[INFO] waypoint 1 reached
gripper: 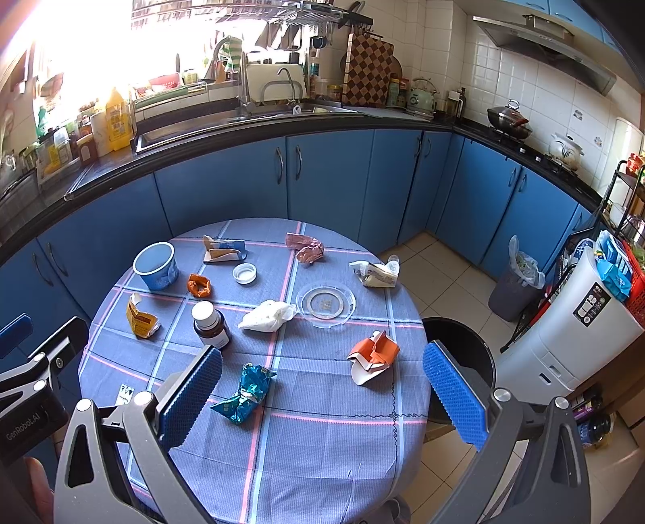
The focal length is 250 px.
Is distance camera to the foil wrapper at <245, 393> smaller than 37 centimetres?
Yes.

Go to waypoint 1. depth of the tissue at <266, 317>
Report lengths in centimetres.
34

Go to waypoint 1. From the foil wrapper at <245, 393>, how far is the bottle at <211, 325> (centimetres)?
9

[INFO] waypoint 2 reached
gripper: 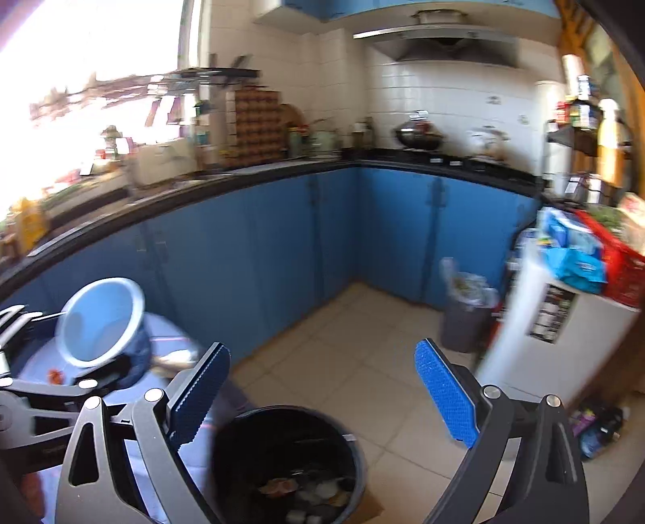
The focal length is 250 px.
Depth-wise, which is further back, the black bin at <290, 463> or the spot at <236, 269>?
spot at <236, 269>

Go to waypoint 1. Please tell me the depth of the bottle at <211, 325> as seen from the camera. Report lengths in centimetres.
28

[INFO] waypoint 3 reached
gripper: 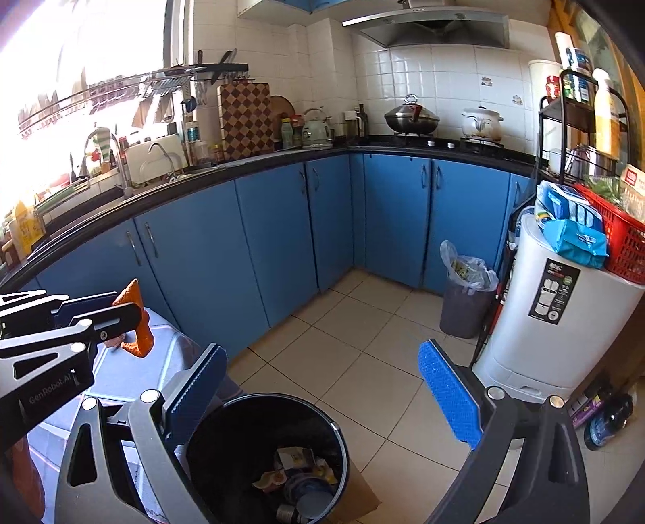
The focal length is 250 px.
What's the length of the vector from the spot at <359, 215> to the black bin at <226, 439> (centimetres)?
127

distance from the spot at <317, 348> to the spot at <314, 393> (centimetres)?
24

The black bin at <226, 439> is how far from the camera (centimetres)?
33

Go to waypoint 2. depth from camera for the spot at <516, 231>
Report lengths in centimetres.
80

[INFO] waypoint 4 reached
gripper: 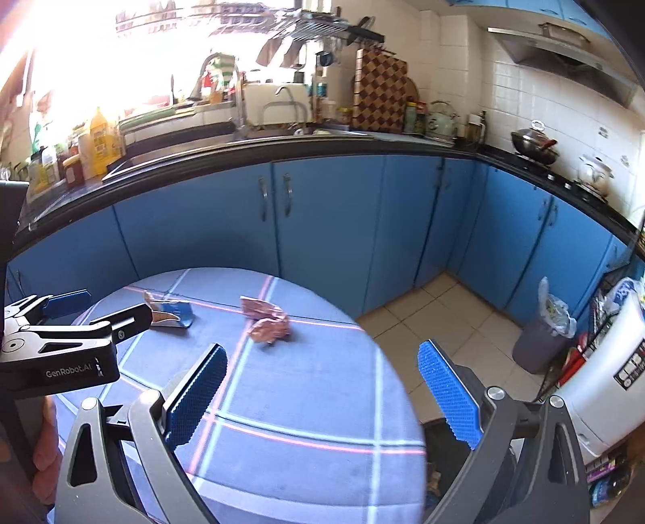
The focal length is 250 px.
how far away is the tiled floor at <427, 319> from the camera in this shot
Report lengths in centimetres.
114

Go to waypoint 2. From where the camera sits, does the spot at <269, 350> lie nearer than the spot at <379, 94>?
Yes.

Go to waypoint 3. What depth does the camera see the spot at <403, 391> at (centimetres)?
84

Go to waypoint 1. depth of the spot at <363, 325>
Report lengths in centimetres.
36

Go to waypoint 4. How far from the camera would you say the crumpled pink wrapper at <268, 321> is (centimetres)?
30

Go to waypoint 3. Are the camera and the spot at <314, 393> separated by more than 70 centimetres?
Yes.

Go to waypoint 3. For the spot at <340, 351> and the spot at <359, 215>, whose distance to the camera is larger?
spot at <359, 215>

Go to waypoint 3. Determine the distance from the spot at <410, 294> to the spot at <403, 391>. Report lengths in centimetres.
64

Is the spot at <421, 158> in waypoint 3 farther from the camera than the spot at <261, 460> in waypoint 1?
Yes.

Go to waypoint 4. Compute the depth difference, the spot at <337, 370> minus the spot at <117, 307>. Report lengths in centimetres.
-5

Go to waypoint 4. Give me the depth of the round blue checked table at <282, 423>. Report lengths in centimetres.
21

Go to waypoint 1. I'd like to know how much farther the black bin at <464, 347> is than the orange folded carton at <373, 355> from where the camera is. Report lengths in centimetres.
15

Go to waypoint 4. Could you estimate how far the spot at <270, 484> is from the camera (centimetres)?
16

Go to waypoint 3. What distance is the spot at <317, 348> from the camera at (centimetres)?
108

